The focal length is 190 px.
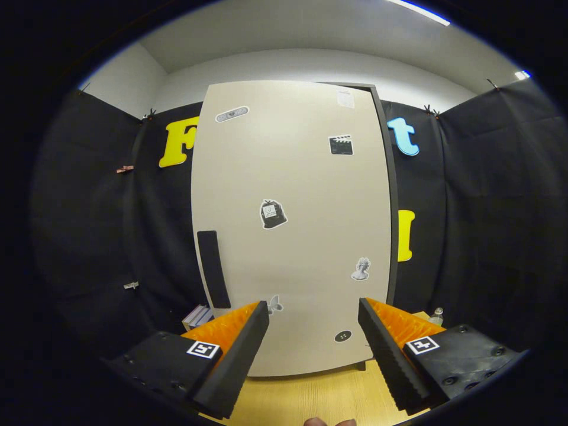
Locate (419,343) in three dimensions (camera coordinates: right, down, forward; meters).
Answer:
(0.062, 0.073, 0.054)

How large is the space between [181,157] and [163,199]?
241mm

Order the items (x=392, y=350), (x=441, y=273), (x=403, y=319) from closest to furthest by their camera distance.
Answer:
1. (x=392, y=350)
2. (x=403, y=319)
3. (x=441, y=273)

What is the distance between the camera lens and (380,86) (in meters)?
0.833

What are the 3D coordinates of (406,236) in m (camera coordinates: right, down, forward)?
(0.609, 0.135, 0.828)

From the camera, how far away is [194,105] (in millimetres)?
811

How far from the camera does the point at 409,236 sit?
0.826 meters

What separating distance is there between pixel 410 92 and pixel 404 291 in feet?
4.730

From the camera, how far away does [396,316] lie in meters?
0.094

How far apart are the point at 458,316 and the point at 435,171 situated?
0.969m

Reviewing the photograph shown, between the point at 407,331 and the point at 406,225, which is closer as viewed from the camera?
the point at 407,331

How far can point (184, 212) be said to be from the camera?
81.5 cm

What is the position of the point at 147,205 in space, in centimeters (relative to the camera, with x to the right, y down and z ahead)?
(-68.4, -5.3, 78.9)

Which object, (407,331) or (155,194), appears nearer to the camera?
(407,331)

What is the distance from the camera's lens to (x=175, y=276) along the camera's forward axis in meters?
0.802

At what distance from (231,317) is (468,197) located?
1.106 meters

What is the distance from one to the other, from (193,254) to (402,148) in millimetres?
1180

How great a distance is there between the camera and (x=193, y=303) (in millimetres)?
806

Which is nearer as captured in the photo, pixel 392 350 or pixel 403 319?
pixel 392 350

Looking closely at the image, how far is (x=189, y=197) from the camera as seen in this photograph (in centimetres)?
81.5

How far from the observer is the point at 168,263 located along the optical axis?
800mm

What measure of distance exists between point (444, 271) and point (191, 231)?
1342 millimetres

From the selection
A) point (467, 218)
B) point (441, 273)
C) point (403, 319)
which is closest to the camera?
point (403, 319)
